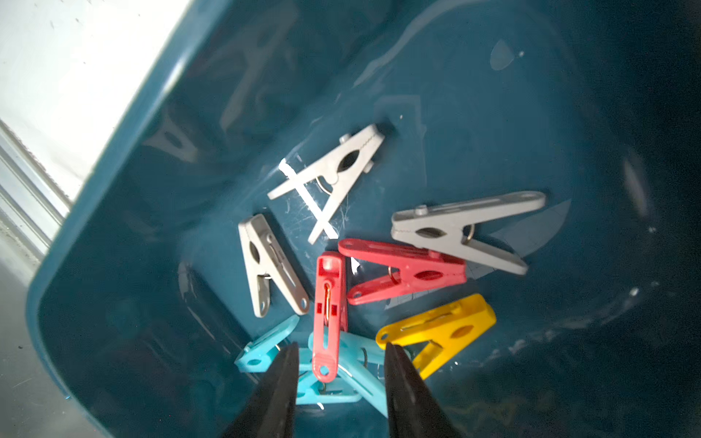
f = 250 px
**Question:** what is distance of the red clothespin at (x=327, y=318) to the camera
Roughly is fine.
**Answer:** Depth: 12cm.

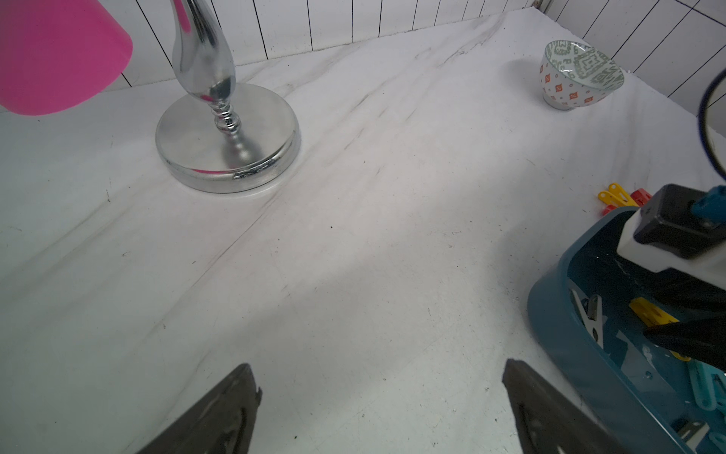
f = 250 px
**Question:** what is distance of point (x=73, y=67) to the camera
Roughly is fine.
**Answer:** Depth: 14cm.

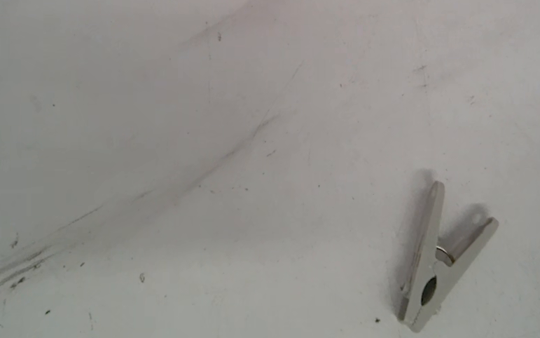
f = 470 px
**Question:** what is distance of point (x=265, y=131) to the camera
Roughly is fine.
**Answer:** Depth: 20cm.

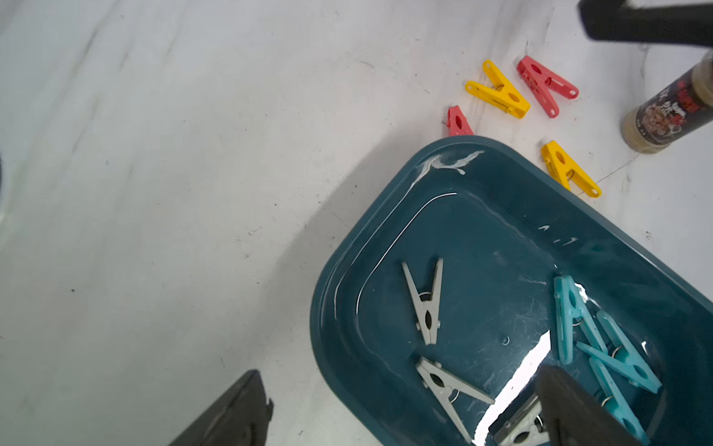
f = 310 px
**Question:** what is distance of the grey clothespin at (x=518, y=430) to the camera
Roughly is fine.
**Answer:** Depth: 20cm.

